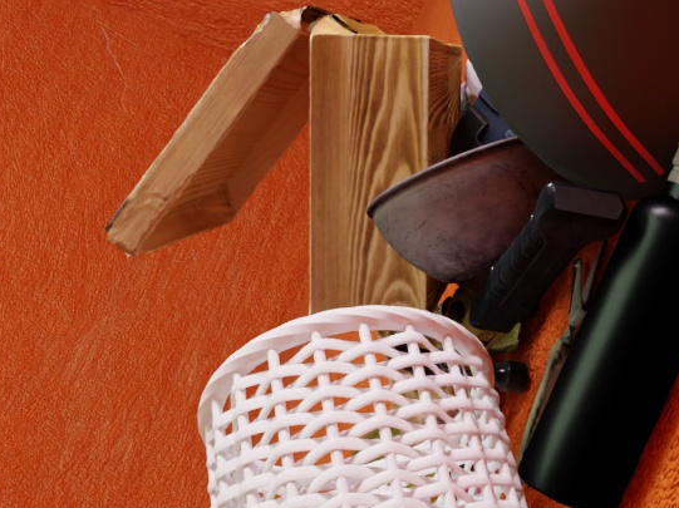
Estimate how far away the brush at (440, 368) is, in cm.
103.3
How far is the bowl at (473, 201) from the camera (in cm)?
78.9
